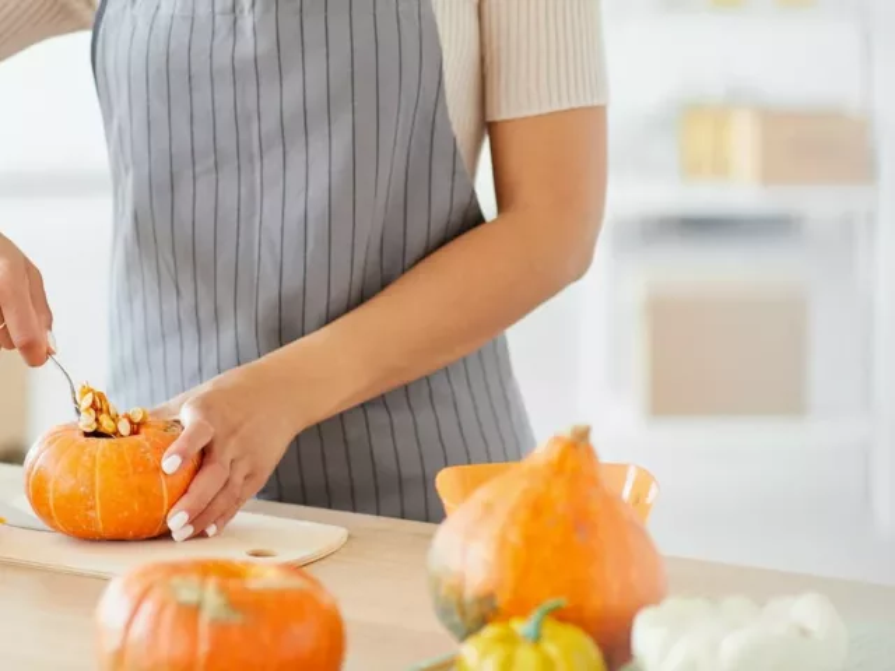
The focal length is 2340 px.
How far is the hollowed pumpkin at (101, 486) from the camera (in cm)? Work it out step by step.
Endpoints: (23, 471), (197, 471)
Real size: about 14.4 cm
Size in pixels = 197 - 23 = 174 px
Depth = focal length * real size / size in pixels = 2340 * 14.4 / 174 = 193.7 cm
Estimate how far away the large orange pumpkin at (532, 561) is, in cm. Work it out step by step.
Endpoints: (501, 474), (612, 667)
Real size: about 13.2 cm
Size in pixels = sqrt((612 - 501)^2 + (667 - 474)^2) = 223 px
Depth = focal length * real size / size in pixels = 2340 * 13.2 / 223 = 138.5 cm
